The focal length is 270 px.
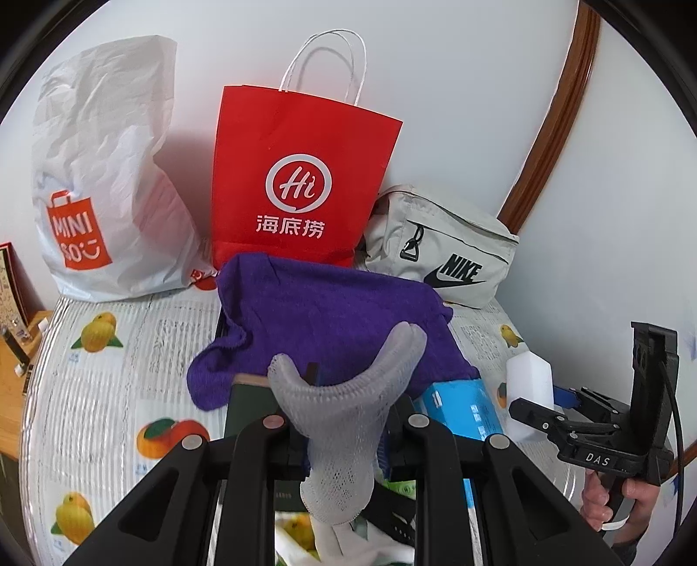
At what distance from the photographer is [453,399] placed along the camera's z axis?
276 mm

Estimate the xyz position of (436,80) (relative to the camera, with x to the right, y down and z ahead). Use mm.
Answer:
(173, -415, 349)

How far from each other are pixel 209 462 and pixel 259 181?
32.1 centimetres

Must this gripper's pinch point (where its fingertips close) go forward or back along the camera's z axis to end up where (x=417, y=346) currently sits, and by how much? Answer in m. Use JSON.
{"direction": "back", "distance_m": 0.029}

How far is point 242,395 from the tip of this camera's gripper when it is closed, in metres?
0.125

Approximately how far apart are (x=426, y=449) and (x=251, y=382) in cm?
19.0

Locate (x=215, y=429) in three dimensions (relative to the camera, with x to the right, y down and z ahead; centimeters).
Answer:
(-13.2, 13.1, 23.1)

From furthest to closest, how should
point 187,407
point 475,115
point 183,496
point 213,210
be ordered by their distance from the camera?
point 475,115, point 213,210, point 187,407, point 183,496

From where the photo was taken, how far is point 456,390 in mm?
286

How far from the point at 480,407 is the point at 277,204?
0.366m

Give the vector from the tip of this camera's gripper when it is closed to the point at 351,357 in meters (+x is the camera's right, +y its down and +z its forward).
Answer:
(0.010, 0.038, 0.217)

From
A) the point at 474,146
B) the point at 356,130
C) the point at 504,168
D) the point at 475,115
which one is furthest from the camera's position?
the point at 504,168

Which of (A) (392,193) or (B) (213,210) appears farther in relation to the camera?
(A) (392,193)

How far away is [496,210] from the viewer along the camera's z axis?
0.645 m

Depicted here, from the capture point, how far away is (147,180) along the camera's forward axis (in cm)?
20.0

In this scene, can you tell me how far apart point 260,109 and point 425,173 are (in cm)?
38.1

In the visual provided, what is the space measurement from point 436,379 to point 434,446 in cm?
28.6

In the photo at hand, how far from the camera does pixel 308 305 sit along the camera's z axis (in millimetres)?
385

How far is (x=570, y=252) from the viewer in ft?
1.636

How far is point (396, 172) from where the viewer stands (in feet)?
1.586

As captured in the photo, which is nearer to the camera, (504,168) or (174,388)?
(174,388)

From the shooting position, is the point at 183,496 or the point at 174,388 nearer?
the point at 183,496

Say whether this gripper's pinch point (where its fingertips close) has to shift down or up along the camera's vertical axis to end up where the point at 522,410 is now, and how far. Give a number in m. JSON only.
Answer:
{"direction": "down", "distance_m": 0.054}

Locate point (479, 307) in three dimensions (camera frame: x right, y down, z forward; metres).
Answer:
(0.299, 0.010, 0.537)

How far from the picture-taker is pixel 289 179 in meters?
0.311

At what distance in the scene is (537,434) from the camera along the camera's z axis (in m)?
0.166

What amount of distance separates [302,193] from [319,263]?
11.9cm
